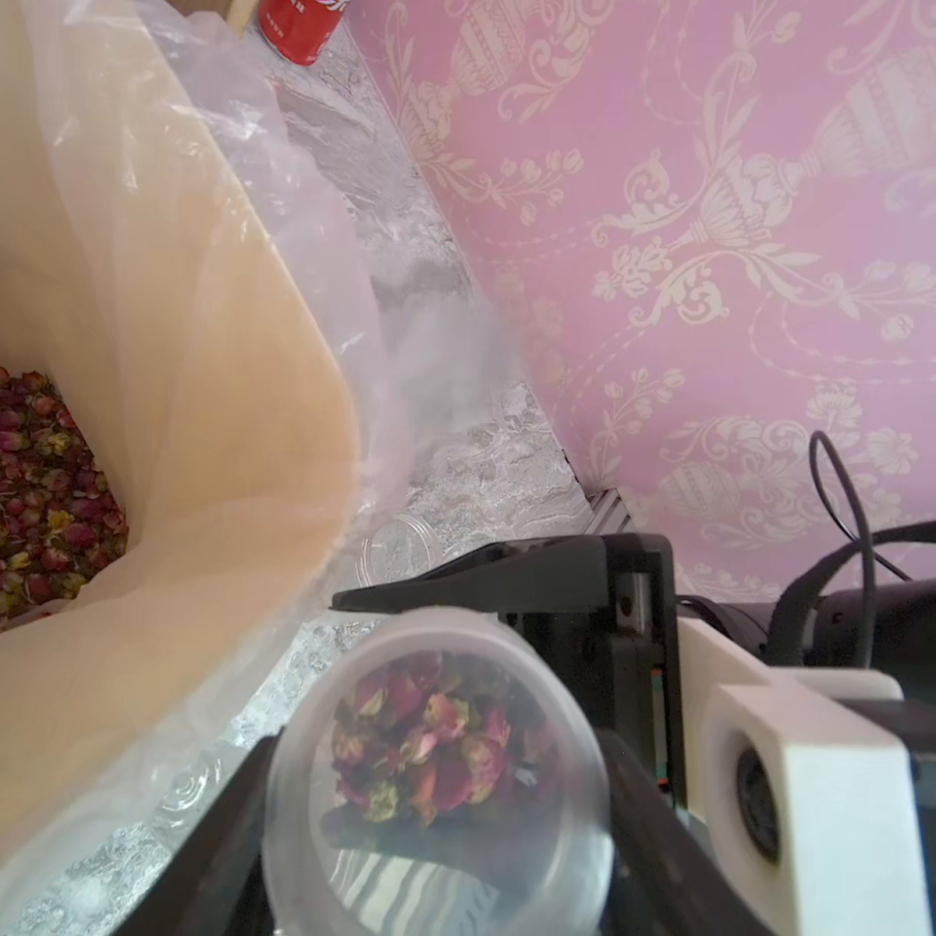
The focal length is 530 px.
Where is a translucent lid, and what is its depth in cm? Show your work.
Location: (438, 778)
Edge pixels: (270, 772), (604, 772)
Apparent size = 604 - 270 = 334 px
Physical size ≈ 5.2 cm
Depth = focal length * physical size / apparent size = 530 * 5.2 / 334 = 8.3 cm
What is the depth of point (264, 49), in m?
0.523
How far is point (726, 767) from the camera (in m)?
0.100
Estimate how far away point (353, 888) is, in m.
0.075
